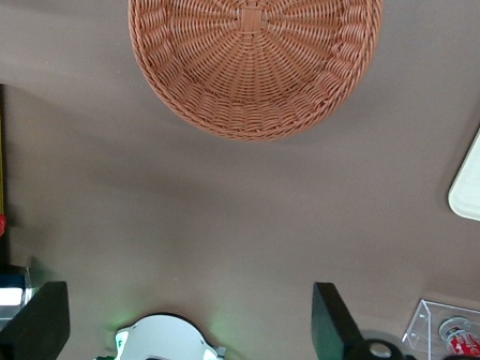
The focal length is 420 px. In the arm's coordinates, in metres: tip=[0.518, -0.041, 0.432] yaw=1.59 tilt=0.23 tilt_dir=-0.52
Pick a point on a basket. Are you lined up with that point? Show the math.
Basket: at (254, 13)
Spot straight below the gripper: (250, 83)
Offset right in the picture ~ 0.004 m
Offset up in the picture ~ 0.089 m
Picture right, in the arm's axes = (cos(yaw), sin(yaw)) = (cos(1.59), sin(1.59)) = (-0.019, 1.000)
Picture up, in the arm's axes = (-sin(yaw), cos(yaw)) = (-1.000, -0.019)
Move = offset right * picture right + offset up * picture up = 0.004 * (-0.019, 1.000) + 0.089 * (-1.000, -0.019) = (-0.089, 0.002) m
Goal = tip + move = (0.518, -0.041) + (-0.089, 0.002) = (0.429, -0.039) m
Distance to move = sqrt((-0.089)**2 + 0.002**2) = 0.089 m
Lined up (within 0.02 m)? 0.089 >= 0.02, so no
